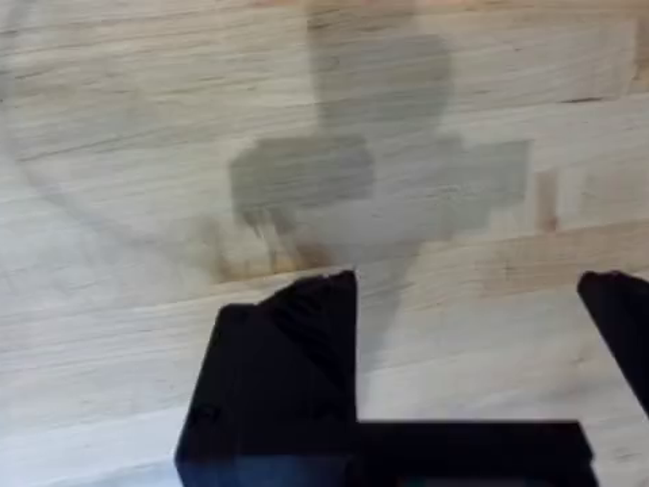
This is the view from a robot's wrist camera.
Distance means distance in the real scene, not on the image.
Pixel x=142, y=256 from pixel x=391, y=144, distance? 16.8 cm
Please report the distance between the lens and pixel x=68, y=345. 32.6 cm
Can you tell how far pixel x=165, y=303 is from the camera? 32.4 cm
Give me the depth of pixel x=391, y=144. 30.3 cm
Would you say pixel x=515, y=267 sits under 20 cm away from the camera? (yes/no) No
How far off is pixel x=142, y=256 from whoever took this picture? 31.0 cm
